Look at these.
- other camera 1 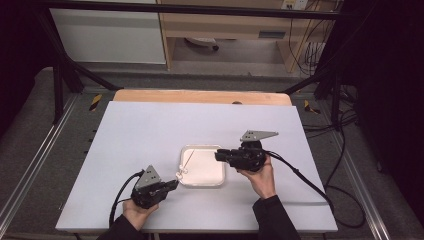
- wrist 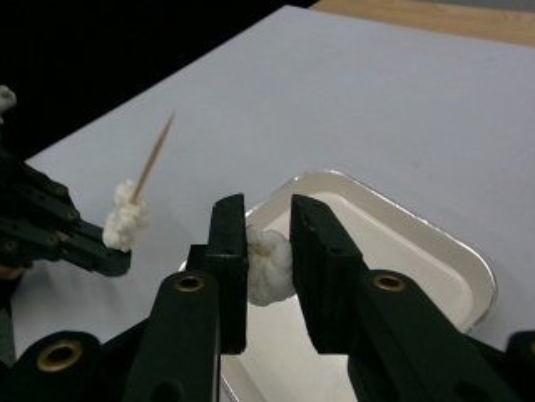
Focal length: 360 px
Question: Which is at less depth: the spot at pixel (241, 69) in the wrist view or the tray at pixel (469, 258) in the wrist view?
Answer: the tray at pixel (469, 258) in the wrist view

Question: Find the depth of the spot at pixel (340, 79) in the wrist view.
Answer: 39.9 cm

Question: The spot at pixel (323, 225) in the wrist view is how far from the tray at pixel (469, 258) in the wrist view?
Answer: 15.9 cm

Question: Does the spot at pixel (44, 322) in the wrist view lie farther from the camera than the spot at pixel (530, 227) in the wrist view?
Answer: yes

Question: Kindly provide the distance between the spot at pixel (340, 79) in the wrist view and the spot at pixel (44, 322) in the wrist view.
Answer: 36.4 cm

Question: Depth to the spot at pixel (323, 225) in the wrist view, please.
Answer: 8.8 cm

